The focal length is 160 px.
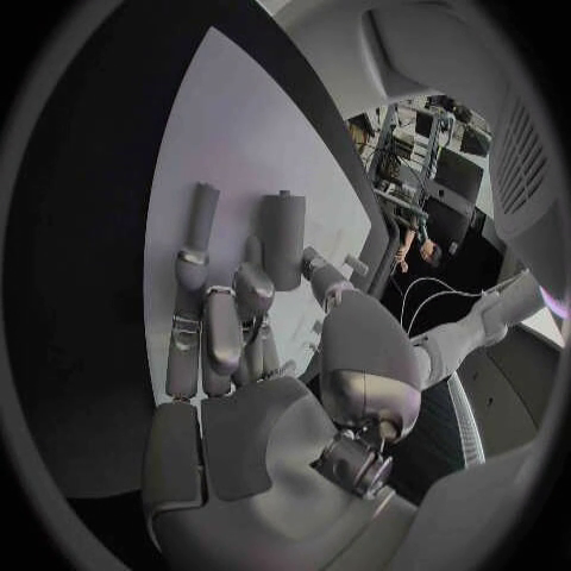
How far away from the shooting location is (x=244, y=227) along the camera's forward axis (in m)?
0.125

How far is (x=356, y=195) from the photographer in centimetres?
23.1

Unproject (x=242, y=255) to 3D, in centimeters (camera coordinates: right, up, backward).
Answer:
(-3.4, 2.0, -13.5)

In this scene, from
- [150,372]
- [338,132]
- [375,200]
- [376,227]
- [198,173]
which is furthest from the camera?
[376,227]

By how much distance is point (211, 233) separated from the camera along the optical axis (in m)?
0.108

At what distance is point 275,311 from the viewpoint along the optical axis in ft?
0.648

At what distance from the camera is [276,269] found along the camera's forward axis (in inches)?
5.16

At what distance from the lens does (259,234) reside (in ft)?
0.454

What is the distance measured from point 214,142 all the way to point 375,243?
482 mm

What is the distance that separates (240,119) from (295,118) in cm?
5.4

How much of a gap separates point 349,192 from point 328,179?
0.061m

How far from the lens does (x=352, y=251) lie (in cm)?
30.4

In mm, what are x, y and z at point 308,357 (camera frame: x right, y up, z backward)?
(73, -155, -404)

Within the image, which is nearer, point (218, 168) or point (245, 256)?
point (218, 168)

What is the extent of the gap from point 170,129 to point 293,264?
0.384ft

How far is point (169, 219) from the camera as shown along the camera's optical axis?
0.084 metres

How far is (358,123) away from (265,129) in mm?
1114

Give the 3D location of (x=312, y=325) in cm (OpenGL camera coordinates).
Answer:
(6.1, -6.4, -30.5)

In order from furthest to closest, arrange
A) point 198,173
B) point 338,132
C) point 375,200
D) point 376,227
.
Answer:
point 376,227 > point 375,200 > point 338,132 > point 198,173

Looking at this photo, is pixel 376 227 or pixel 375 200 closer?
pixel 375 200

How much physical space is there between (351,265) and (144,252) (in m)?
0.288

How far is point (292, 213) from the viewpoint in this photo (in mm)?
119

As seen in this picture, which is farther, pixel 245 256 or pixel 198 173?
pixel 245 256
